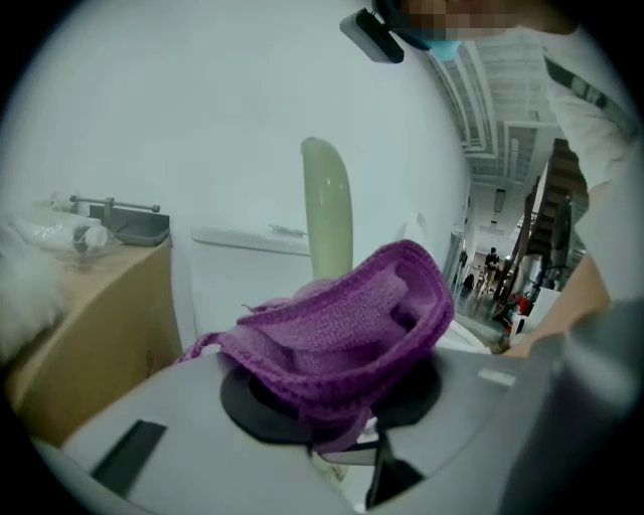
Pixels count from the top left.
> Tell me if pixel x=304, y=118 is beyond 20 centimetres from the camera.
Yes.
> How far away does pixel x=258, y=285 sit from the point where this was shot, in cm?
Approximately 28.4 centimetres.
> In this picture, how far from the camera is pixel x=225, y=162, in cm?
Approximately 35.3 centimetres.
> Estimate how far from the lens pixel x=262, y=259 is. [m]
Approximately 0.276 metres.
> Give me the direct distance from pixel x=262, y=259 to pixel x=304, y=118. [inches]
Approximately 20.5 inches.
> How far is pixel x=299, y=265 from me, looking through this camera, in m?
Approximately 0.322 metres.
